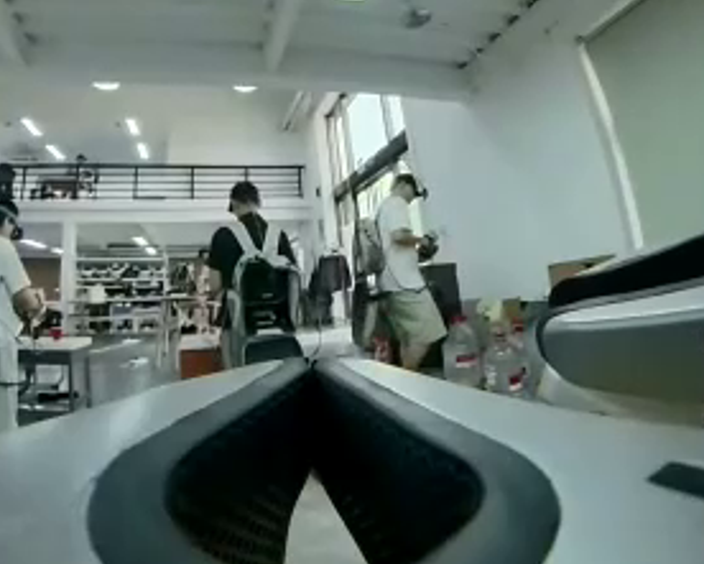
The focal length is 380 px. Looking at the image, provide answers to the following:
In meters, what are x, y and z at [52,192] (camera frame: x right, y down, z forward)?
(-3.918, -0.951, 3.993)

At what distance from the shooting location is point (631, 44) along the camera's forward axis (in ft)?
6.254

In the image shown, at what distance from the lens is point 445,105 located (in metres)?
3.455

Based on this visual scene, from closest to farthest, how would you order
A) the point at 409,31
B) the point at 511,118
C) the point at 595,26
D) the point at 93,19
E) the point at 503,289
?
the point at 93,19
the point at 595,26
the point at 409,31
the point at 511,118
the point at 503,289

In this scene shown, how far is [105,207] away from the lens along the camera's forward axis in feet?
13.405

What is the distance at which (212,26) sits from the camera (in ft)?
6.620

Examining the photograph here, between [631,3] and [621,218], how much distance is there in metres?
1.367

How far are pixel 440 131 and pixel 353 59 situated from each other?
4.411ft

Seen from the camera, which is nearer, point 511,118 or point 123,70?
point 123,70

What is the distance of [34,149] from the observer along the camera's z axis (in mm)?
3769

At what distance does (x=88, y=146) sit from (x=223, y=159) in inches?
73.20

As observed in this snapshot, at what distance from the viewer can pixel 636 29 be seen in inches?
72.32

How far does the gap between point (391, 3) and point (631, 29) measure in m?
1.639

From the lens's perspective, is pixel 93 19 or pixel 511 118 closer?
pixel 93 19

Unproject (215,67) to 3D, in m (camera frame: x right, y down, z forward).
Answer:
(-0.960, -1.485, 2.261)

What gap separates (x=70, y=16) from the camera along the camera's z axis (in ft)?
5.203

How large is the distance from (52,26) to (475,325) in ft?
11.932

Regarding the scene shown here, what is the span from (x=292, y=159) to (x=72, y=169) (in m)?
2.976

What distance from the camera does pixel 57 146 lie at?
12.795ft

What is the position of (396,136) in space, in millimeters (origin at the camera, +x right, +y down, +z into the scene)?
(581, -1743, 4409)

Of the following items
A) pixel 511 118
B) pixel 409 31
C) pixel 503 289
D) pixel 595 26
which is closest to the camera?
pixel 595 26

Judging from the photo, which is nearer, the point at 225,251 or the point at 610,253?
the point at 225,251

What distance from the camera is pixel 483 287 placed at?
3489mm
